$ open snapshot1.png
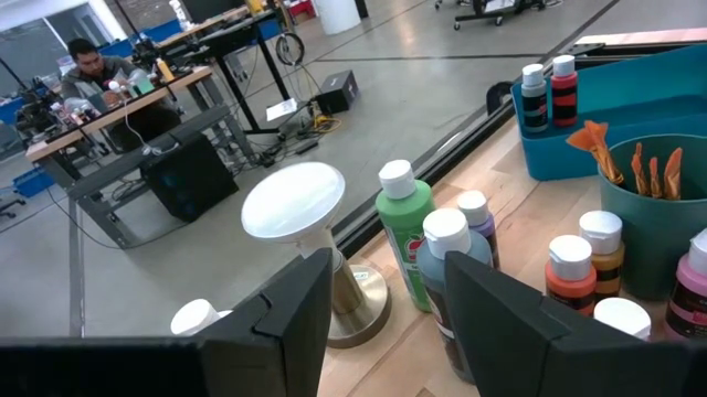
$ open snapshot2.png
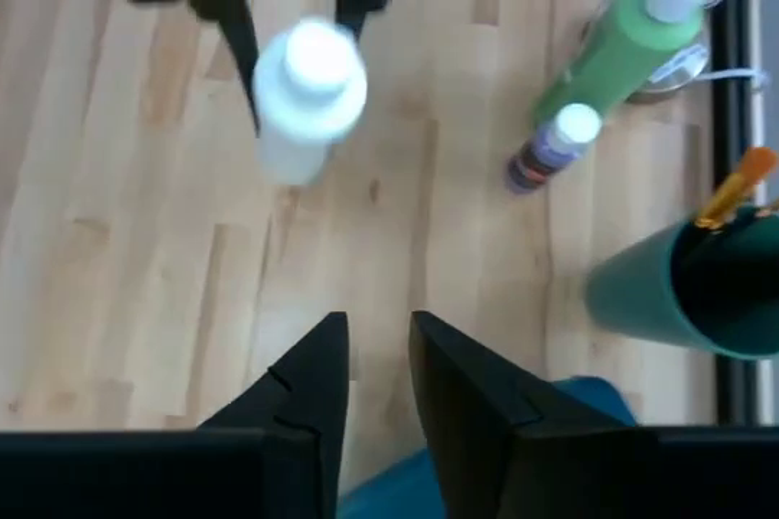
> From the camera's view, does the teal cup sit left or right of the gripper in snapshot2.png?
right
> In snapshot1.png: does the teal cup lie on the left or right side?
right
